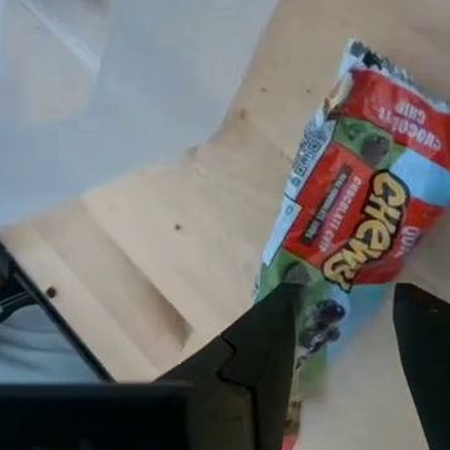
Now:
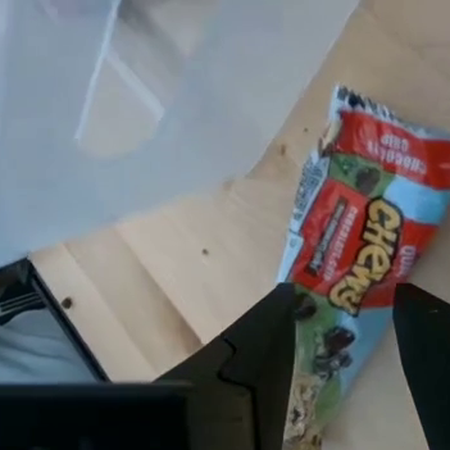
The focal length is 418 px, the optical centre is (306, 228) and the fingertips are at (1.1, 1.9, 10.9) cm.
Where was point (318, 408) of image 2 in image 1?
[302, 378]
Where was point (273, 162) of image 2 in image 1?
[235, 127]
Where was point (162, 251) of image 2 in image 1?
[135, 231]
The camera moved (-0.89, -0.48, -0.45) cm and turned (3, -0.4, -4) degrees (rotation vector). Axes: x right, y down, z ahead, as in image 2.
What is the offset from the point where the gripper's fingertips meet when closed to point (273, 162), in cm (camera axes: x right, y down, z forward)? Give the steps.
Match in image 1: (235, 127)
Lens distortion: small
Without the rotation = (235, 127) rotated by (-3, 0.4, 4) degrees = (245, 145)
Parallax in x = 245 - 273 = -28 px
Pixels from centre = 245 - 306 = -61 px
Depth = (focal length * move right - pixels from centre * move ahead) / parallax = (418 * (-0.89) - (-61) * (-0.45)) / (-28) = (-372.02 - 27.45) / (-28) = -399.47 / (-28) = 14.3 cm
Right of the camera = (x - centre x) * depth / focal length = (273 - 306) * 14.3 / 418 = -1.1 cm
Down from the camera = (y - centre y) * depth / focal length = (162 - 228) * 14.3 / 418 = -2.3 cm
From the fingertips = (right, down, depth) - fingertips = (-1.1, -2.3, 14.3) - (1.1, 1.9, 10.9) = (-2.2, -4.2, 3.4) cm
Would the fingertips close on that exact spot? no
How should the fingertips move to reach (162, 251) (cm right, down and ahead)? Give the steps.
Match in image 1: (135, 231)
Lens distortion: small
Without the rotation = (135, 231) rotated by (-3, 0.4, 4) degrees = (138, 241)
Parallax in x = 138 - 162 = -24 px
Pixels from centre = 138 - 306 = -168 px
Depth = (focal length * move right - pixels from centre * move ahead) / parallax = (418 * (-0.89) - (-168) * (-0.45)) / (-24) = (-372.02 - 75.6) / (-24) = -447.62 / (-24) = 18.7 cm
Right of the camera = (x - centre x) * depth / focal length = (162 - 306) * 18.7 / 418 = -6.4 cm
Down from the camera = (y - centre y) * depth / focal length = (251 - 228) * 18.7 / 418 = 1.0 cm
From the fingertips = (right, down, depth) - fingertips = (-6.4, 1.0, 18.7) - (1.1, 1.9, 10.9) = (-7.5, -0.9, 7.8) cm
Would the fingertips close on that exact spot? no
